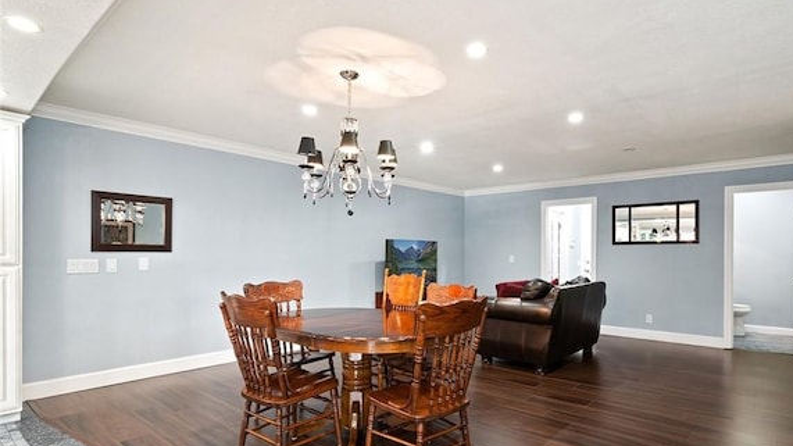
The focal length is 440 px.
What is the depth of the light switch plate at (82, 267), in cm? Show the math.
Edge pixels: (66, 266), (99, 266)
Real size ~ 30.0 cm
Size in the image = 99 - 66 = 33 px
Depth = focal length * real size / size in the image = 440 * 30.0 / 33 = 400.0 cm
